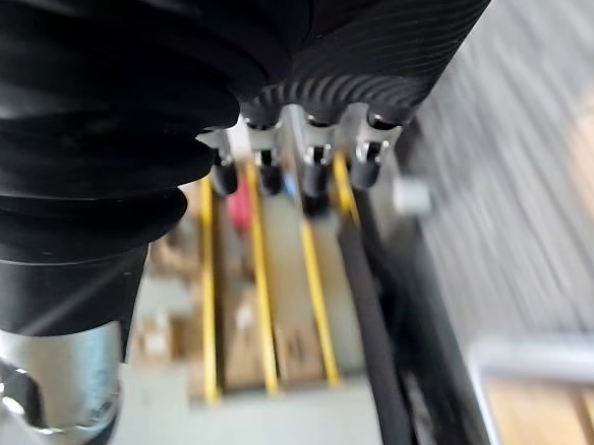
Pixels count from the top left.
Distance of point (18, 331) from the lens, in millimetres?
80
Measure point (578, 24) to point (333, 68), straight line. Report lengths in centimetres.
92.8
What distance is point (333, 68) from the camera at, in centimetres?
8.8
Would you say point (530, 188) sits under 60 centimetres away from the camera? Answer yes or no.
No
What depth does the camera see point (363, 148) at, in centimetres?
16.3
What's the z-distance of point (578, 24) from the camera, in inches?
26.9
